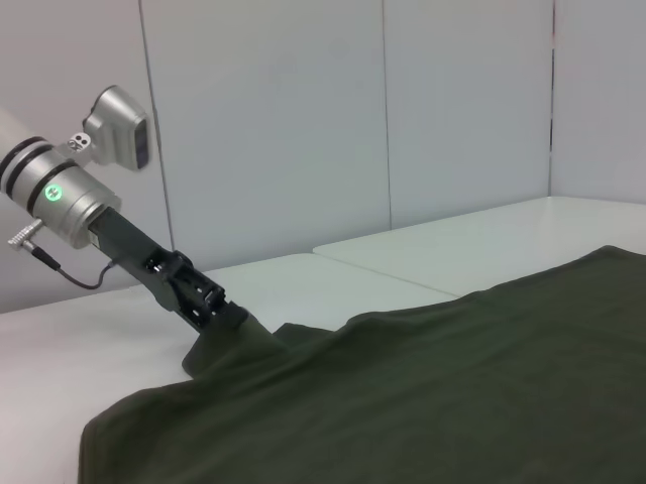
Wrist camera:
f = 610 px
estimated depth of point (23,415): 461 millimeters
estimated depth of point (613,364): 487 millimeters
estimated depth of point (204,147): 844 millimeters
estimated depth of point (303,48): 902 millimeters
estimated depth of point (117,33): 756 millimeters
